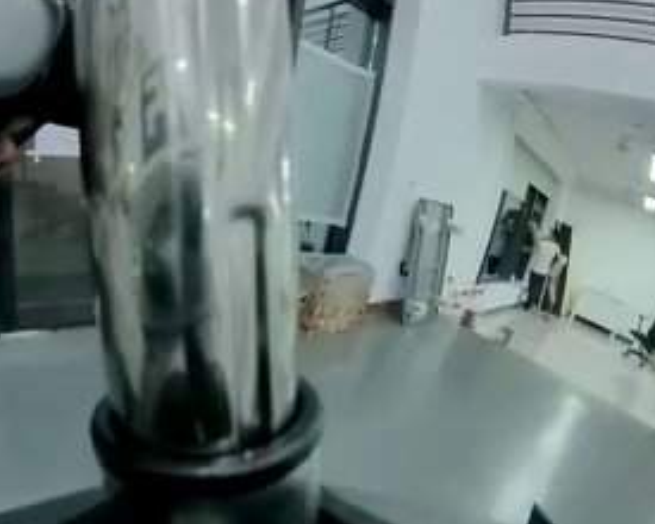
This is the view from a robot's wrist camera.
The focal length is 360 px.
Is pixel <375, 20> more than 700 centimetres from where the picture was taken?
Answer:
no
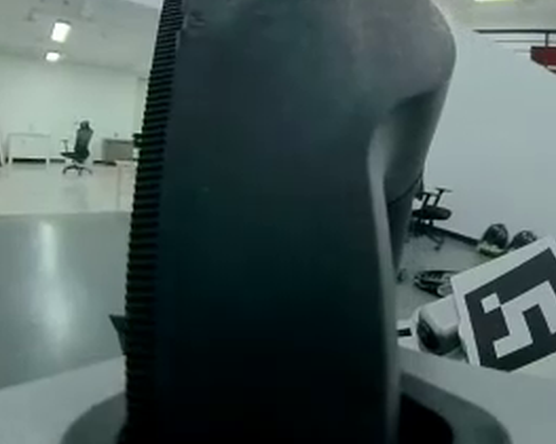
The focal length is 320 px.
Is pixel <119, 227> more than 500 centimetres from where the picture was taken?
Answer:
no
